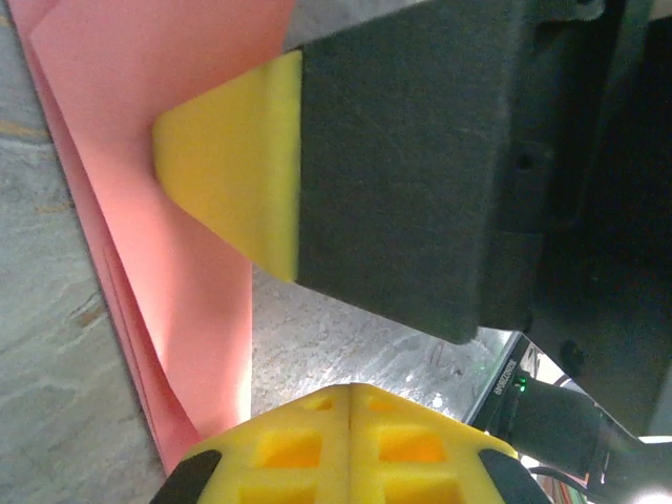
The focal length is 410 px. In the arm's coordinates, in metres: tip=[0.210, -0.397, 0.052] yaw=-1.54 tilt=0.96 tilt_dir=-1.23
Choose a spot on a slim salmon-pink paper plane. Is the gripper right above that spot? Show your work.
Slim salmon-pink paper plane: pixel (112, 63)
Spot straight below the gripper: (243, 365)
Gap right in the picture ≈ -0.029 m
Gap up in the picture ≈ 0.072 m
Picture right, in the arm's axes = (cos(yaw), sin(yaw)) = (cos(-1.54), sin(-1.54)) = (0.031, -1.000)
Picture up, in the arm's axes = (-sin(yaw), cos(yaw)) = (1.000, 0.031)
Move = gap right * picture right + gap up * picture up = -0.029 * (0.031, -1.000) + 0.072 * (1.000, 0.031) = (0.071, 0.031) m
New position = tip + move = (0.210, -0.397) + (0.071, 0.031) = (0.281, -0.366) m
Length of the move = sqrt(0.071^2 + 0.031^2) = 0.077 m
Lined up (within 0.02 m)? 0.077 >= 0.02, so no
